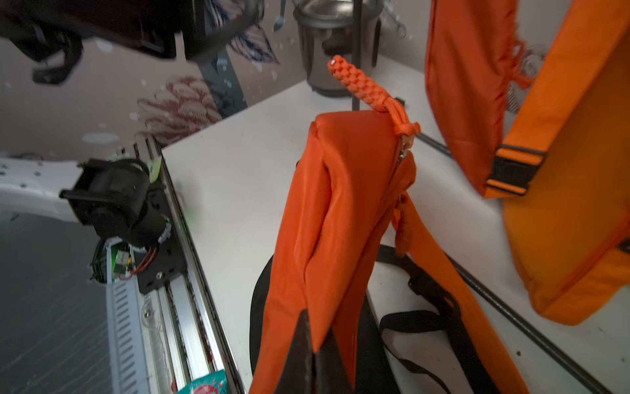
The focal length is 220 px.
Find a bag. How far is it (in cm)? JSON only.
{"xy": [567, 223], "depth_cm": 22.7}
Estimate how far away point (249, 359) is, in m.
0.29
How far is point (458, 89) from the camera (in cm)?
29.2
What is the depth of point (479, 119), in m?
0.28
